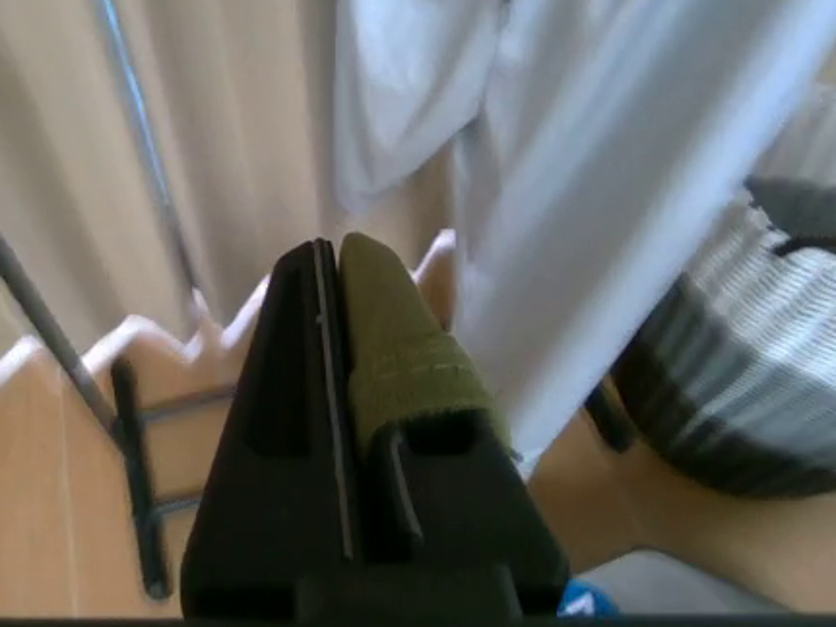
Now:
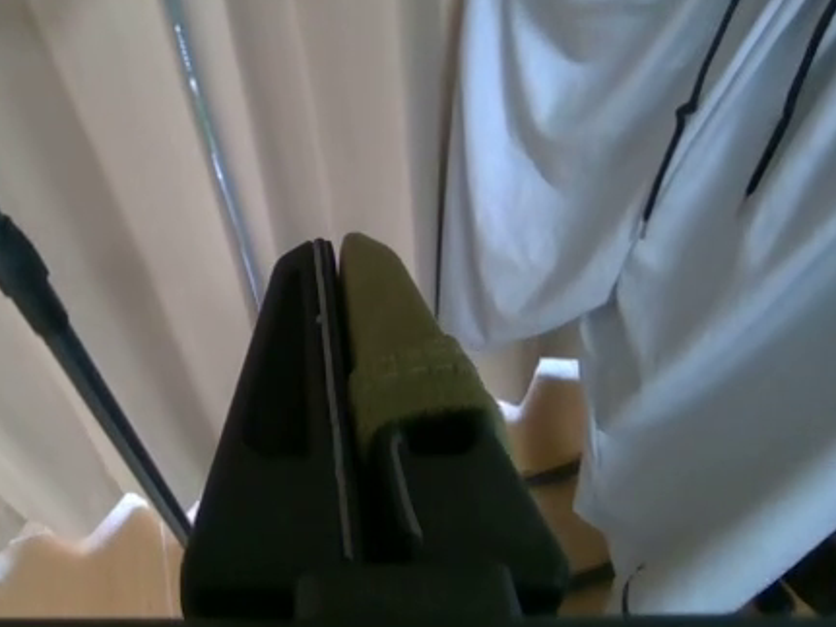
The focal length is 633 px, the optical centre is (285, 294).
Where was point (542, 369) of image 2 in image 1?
[437, 245]
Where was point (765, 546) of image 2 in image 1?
[588, 339]
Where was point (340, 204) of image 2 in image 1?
[229, 23]
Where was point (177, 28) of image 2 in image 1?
out of view
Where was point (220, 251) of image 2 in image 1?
[98, 60]
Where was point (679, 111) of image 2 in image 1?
out of view
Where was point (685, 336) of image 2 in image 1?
[536, 139]
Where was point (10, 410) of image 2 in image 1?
out of view
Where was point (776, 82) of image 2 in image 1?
out of view
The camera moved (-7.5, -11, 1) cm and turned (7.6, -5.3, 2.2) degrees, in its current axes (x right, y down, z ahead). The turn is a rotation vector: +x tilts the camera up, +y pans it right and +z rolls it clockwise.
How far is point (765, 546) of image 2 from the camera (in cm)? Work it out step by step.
In image 1: (588, 339)
Lens distortion: too large to triangulate
Estimated depth: about 52.4 cm
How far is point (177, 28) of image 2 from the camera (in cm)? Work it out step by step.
In image 1: out of view, so can't triangulate
Estimated depth: about 55.3 cm
